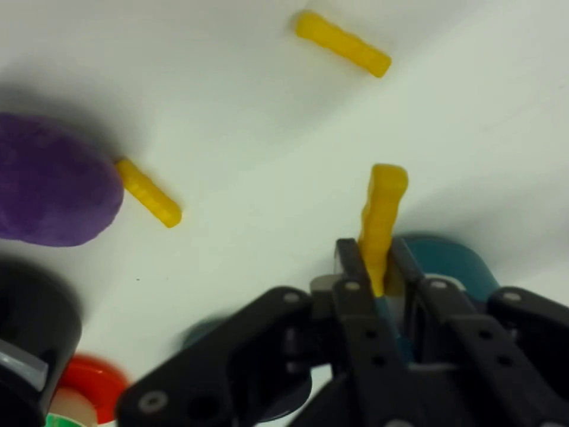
(1) If I drew a straight line from point (x=172, y=161) to point (x=310, y=178), how long would it be? Answer in m. No need to be exact. Leave out the unit.
Solution: 0.09
(2) Point (x=502, y=207) is how far from the camera? Answer in m. No need to be exact. Leave out the unit.
Solution: 0.30
(3) How far from the camera would you say point (x=398, y=139) is? Answer in m. No need to be exact. Leave out the unit.
Solution: 0.27
